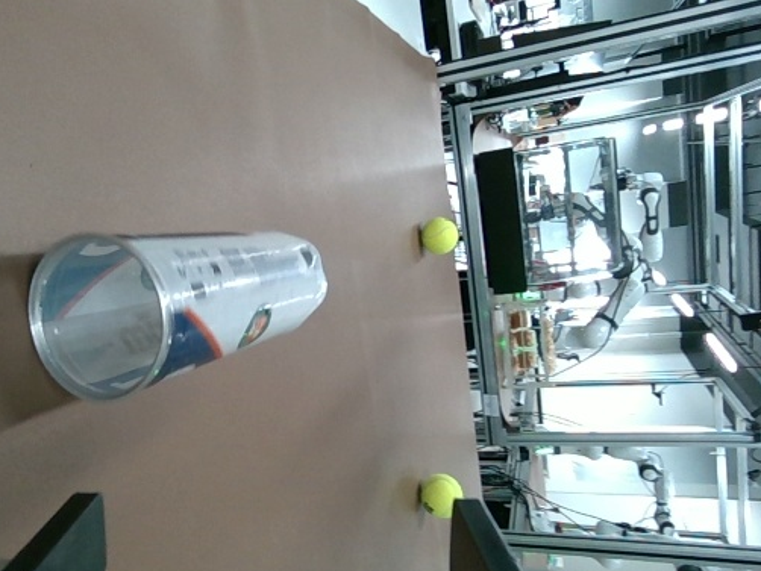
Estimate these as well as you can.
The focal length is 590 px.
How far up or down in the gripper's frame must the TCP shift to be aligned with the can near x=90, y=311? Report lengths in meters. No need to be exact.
Up: 0.05 m
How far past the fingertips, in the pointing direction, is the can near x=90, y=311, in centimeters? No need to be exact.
Around 14 cm
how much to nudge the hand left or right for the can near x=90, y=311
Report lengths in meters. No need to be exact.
Left: 0.10 m
